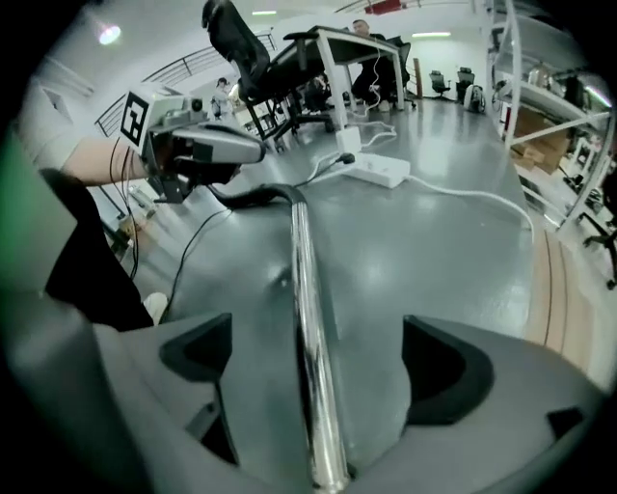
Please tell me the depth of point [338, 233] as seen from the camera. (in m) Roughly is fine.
Looks like 0.26 meters.
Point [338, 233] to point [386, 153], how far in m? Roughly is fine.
Estimated: 0.37 meters.
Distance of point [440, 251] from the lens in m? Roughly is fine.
Point [440, 251] sits about 0.18 meters away.
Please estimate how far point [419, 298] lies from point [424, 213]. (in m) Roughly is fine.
That's roughly 0.16 meters.
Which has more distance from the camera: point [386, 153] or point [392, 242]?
That's point [386, 153].
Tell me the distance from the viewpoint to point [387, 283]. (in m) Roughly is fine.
The camera is 0.18 meters from point [387, 283].
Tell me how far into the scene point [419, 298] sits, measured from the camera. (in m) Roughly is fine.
0.15 meters from the camera.
